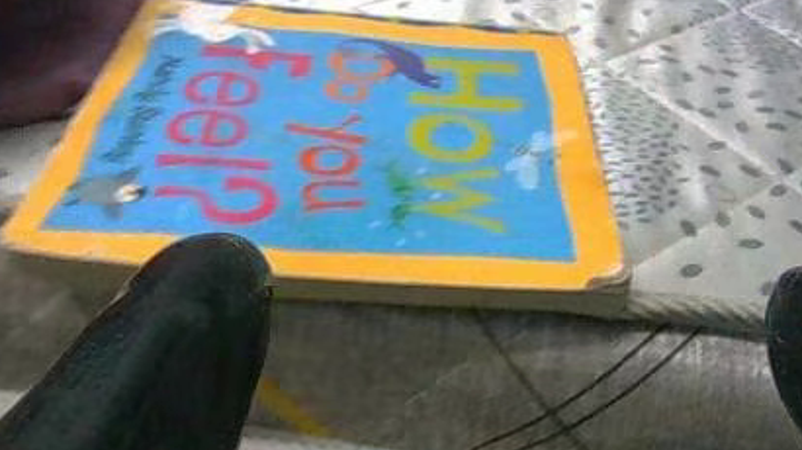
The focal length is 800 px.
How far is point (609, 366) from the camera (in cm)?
25.6
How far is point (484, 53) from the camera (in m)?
0.350
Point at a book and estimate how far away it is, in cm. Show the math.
Location: (331, 145)
Opposite edges: (71, 122), (599, 171)
Size in pixels = √((599 - 71)² + (171 - 122)²) = 530 px
Real size ≈ 18.7 cm
Depth = focal length · real size / size in pixels = 800 · 18.7 / 530 = 28.2 cm
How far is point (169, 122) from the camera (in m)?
0.285
